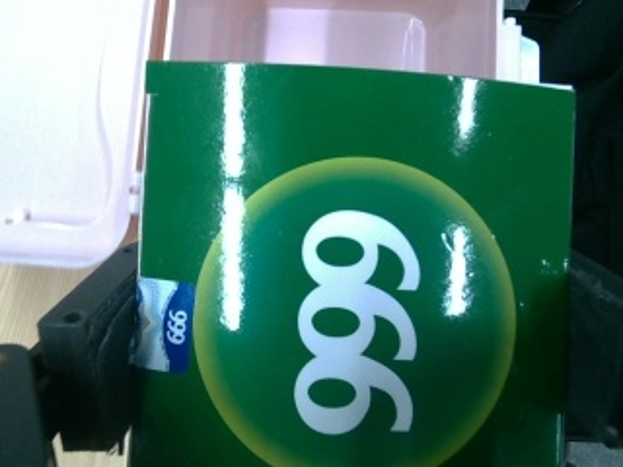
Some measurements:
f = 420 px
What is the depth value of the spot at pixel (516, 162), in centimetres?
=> 7.5 centimetres
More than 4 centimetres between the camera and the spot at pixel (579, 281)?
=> yes
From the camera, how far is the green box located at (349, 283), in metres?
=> 0.073 metres
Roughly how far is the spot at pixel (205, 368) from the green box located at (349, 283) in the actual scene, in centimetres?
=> 2.9 centimetres
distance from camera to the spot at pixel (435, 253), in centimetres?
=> 7.4 centimetres
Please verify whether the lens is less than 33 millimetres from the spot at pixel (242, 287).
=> no
